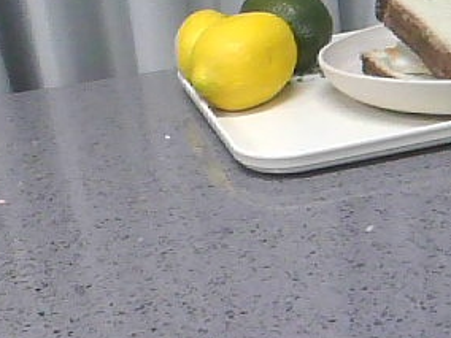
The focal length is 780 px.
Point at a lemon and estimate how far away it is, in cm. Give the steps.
Position in the image: (243, 54)
Opposite edges: (189, 61), (294, 61)
Apparent size = 294 - 189 = 105 px
Physical size ≈ 7.2 cm
Depth = focal length * physical size / apparent size = 780 * 7.2 / 105 = 53.5 cm
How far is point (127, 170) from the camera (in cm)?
46.4
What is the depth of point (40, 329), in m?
0.307
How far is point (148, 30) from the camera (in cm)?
70.0
